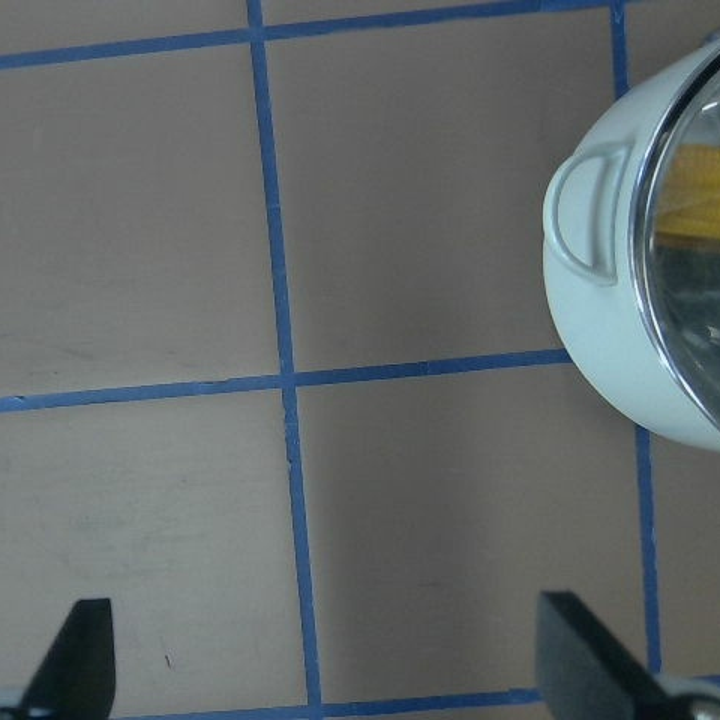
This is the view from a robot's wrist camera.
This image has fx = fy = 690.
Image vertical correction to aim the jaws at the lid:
up
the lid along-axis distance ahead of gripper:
257 mm
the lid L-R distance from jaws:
right: 235 mm
